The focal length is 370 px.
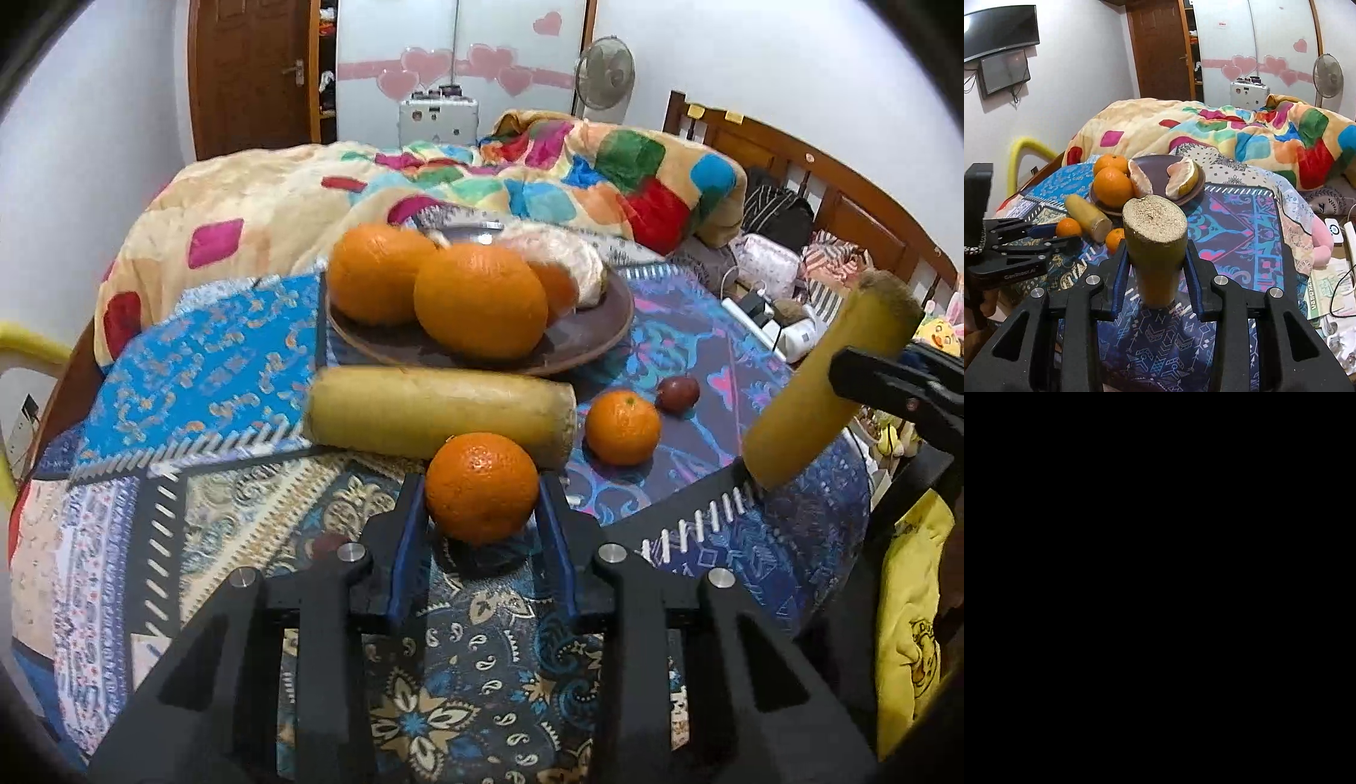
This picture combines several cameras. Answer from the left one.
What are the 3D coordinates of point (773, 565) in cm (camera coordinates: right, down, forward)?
(12.9, 7.8, 11.3)

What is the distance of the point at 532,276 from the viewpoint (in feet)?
0.53

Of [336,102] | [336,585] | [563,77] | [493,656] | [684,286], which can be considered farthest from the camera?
[563,77]

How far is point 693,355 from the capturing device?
0.22 metres

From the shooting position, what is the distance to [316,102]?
51.36 inches

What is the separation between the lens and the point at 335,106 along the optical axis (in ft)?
4.56

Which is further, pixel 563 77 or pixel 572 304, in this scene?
pixel 563 77

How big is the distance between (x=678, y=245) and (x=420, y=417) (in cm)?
63.3

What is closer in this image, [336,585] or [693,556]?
[336,585]

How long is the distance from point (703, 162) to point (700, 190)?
63 millimetres

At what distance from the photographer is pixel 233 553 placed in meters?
0.11

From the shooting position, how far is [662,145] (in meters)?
0.54

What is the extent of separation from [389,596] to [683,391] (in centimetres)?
16.9

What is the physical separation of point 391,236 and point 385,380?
0.09m

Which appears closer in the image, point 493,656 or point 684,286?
point 493,656

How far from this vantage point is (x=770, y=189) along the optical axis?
0.76m

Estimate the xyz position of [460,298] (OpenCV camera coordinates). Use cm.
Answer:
(-0.9, -3.7, 14.6)

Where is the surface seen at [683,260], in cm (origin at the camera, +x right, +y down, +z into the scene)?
(38.8, -25.2, 61.5)

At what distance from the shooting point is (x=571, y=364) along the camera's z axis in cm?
16.8

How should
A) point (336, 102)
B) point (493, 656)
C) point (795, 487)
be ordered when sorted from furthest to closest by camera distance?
1. point (336, 102)
2. point (795, 487)
3. point (493, 656)

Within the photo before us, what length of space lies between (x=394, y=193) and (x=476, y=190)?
0.16 metres

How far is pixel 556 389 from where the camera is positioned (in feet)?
0.46

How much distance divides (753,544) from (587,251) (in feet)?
0.69
